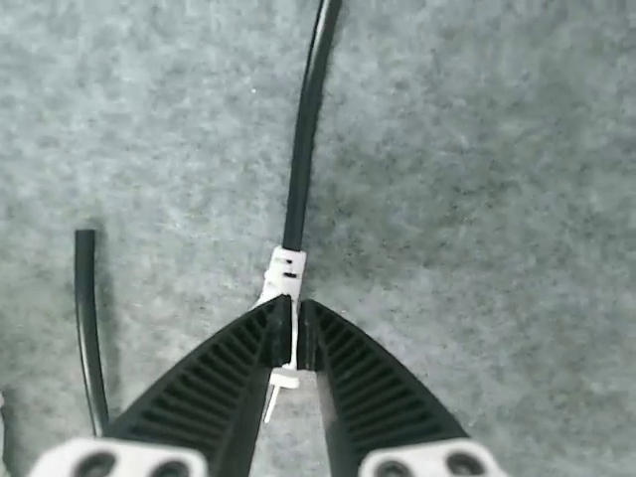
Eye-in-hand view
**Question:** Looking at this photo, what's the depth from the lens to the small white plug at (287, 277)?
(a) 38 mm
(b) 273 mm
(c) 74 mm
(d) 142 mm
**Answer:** d

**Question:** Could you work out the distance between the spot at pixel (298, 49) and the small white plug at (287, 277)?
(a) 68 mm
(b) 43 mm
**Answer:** a

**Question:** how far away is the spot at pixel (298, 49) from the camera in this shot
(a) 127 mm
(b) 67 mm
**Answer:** a

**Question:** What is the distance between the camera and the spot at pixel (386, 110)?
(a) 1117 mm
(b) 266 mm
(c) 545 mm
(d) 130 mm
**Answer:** d

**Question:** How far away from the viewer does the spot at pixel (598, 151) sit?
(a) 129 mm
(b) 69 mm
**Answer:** a

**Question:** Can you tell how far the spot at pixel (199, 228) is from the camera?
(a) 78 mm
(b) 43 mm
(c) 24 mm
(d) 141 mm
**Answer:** d

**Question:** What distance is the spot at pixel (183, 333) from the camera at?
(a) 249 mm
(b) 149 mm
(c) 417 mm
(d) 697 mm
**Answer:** b

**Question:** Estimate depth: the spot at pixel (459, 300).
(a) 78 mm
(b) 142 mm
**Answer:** b

